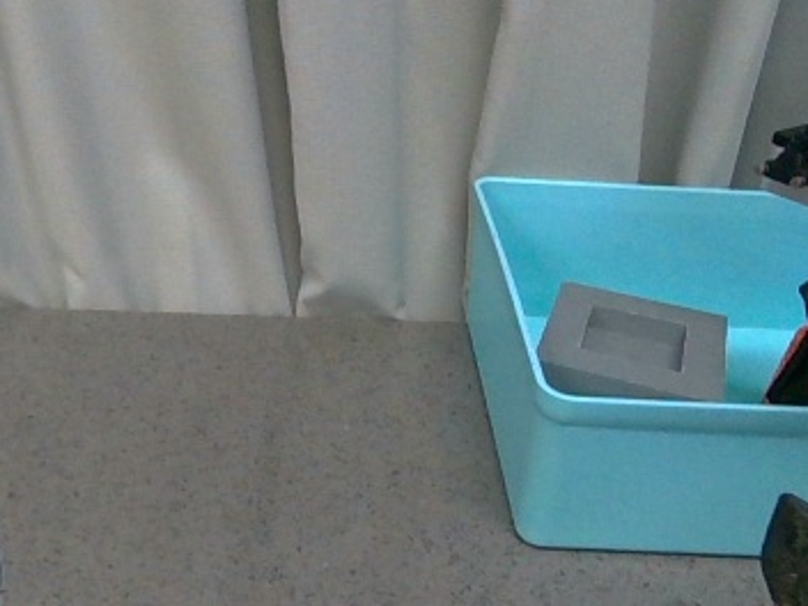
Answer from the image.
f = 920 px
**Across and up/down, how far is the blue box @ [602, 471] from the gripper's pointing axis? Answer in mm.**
139 millimetres to the right, 190 millimetres down

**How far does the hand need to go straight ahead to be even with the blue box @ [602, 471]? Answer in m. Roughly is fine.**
around 0.27 metres

